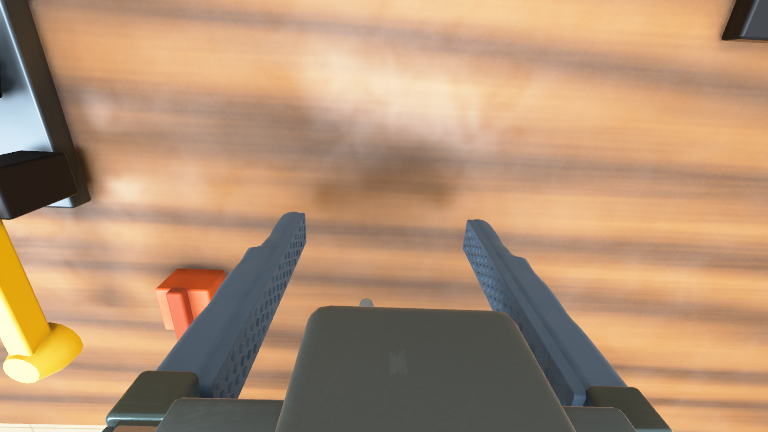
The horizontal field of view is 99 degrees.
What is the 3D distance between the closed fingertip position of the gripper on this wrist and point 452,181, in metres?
0.07

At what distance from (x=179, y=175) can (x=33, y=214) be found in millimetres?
104

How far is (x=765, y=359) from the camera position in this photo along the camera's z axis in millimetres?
275

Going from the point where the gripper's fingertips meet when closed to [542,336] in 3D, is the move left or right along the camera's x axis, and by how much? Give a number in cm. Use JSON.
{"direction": "right", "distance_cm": 4.3}

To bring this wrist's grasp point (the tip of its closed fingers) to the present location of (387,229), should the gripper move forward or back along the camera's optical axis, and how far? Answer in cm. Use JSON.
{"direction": "forward", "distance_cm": 5.4}

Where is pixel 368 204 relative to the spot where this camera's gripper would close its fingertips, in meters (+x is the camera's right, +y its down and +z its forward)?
(-0.011, -0.015, 0.047)

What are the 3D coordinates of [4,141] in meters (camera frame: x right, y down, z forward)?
(-0.210, -0.041, 0.181)

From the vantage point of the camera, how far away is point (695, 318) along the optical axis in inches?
10.10

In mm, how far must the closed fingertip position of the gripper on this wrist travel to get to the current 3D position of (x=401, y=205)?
51

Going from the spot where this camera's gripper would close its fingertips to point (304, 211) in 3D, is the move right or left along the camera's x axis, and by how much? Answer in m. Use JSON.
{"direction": "left", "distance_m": 0.053}

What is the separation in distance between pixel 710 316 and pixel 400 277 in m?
0.24

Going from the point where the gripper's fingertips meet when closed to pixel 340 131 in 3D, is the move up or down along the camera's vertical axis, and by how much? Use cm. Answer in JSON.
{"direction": "up", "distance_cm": 5.8}

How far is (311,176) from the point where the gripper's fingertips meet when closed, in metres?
0.07

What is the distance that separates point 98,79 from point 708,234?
39.7 cm

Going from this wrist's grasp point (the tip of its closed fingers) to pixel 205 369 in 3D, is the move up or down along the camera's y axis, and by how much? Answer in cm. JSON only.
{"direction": "down", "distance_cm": 2.8}

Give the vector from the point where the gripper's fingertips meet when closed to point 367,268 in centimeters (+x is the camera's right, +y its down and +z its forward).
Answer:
(-1.3, 3.0, 6.6)

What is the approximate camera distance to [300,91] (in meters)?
0.19

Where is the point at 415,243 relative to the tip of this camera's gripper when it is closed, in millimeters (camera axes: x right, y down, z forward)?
(21, 11, 59)

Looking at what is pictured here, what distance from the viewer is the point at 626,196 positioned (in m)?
0.21

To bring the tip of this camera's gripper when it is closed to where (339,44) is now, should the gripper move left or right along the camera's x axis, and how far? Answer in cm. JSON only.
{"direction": "left", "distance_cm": 2.5}
